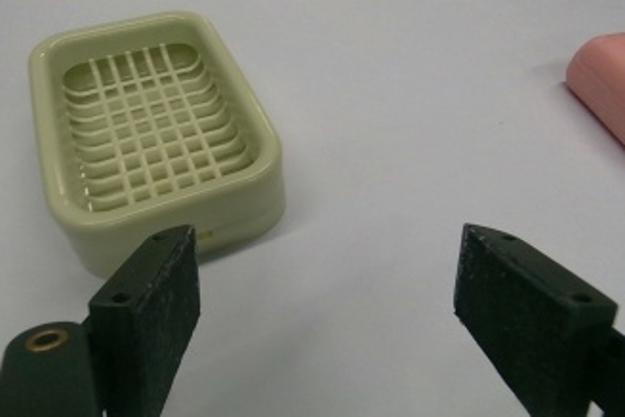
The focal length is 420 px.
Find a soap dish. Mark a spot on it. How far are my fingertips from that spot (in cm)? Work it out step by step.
Where the fingertips would meet: at (319, 256), depth ≈ 11.4 cm
Soap dish: at (157, 134), depth ≈ 17.9 cm
Forward = object depth - fingertip depth = 17.9 - 11.4 = 6.5 cm
Right of the fingertips ≈ -6.5 cm
Down from the fingertips ≈ -4.9 cm
Straight-line distance = √(forward² + right² + down²) = √(6.5² + (-6.5)² + (-4.9)²) = 10.4 cm
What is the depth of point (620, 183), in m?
0.190
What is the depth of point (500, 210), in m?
0.180
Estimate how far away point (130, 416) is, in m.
0.071
